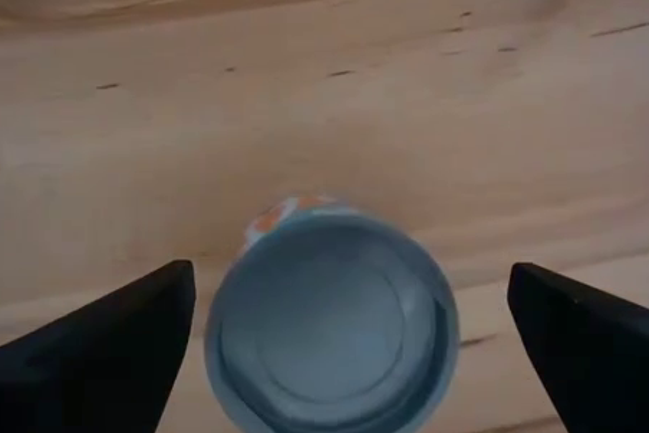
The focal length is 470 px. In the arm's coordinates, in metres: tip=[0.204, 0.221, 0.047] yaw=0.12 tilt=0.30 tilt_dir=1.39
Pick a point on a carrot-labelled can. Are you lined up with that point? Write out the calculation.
Carrot-labelled can: pixel (329, 334)
Going straight down, the gripper lands at: (352, 276)
Error right in the image: about -0.006 m
Error up in the image: about -0.016 m
Image right, in the arm's axes = (cos(yaw), sin(yaw)) = (cos(0.12), sin(0.12)) = (0.993, 0.120)
Image up, in the arm's axes = (-sin(yaw), cos(yaw)) = (-0.120, 0.993)
Move = error right * image right + error up * image up = -0.006 * (0.993, 0.120) + (-0.016) * (-0.120, 0.993) = (-0.004, -0.017) m
New position = tip + move = (0.204, 0.221) + (-0.004, -0.017) = (0.200, 0.204) m
Length of the move = sqrt((-0.004)^2 + (-0.017)^2) = 0.017 m
Lined up (within 0.02 m)? 0.017 < 0.02, so yes
